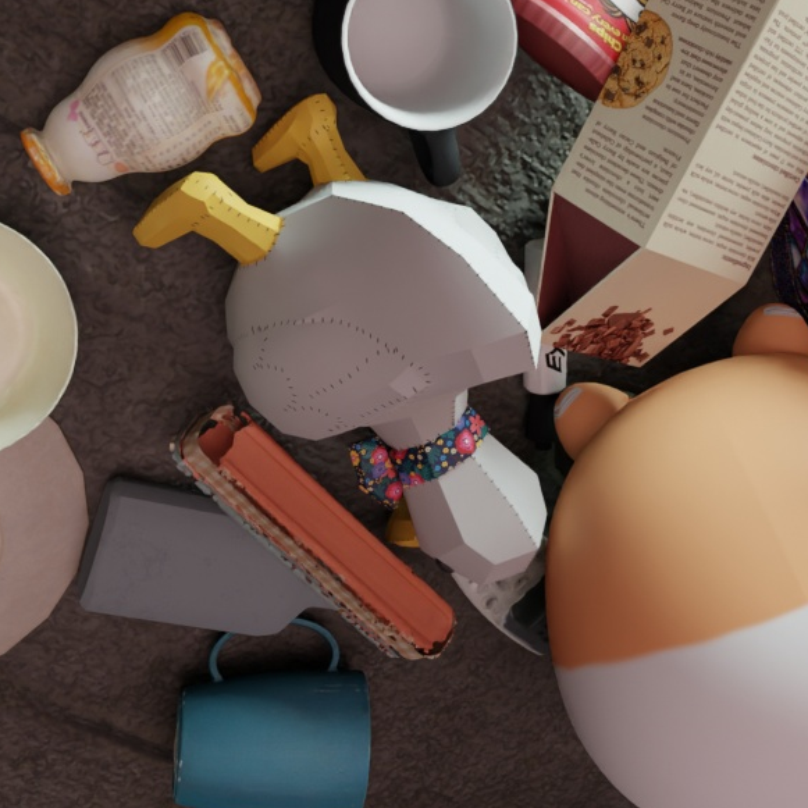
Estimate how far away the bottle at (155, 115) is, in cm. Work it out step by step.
Endpoints: (35, 168), (240, 54)
Real size ≈ 11.2 cm
Size in the image = √((240 - 35)² + (168 - 54)²) = 235 px
Focal length ≈ 1280 px
Distance = focal length × real size / size in the image = 1280 × 11.2 / 235 = 61.0 cm
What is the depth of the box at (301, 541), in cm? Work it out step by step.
Endpoints: (193, 423), (439, 655)
Real size ≈ 18.0 cm
Size in the image = √((439 - 193)² + (655 - 423)²) = 338 px
Distance = focal length × real size / size in the image = 1280 × 18.0 / 338 = 68.2 cm
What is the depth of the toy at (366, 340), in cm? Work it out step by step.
Endpoints: (147, 209), (543, 541)
Real size ≈ 25.7 cm
Size in the image = √((543 - 147)² + (541 - 209)²) = 517 px
Distance = focal length × real size / size in the image = 1280 × 25.7 / 517 = 63.6 cm
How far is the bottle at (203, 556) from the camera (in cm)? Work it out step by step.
Endpoints: (81, 564), (328, 604)
Real size ≈ 13.9 cm
Size in the image = √((328 - 81)² + (604 - 564)²) = 250 px
Distance = focal length × real size / size in the image = 1280 × 13.9 / 250 = 71.2 cm
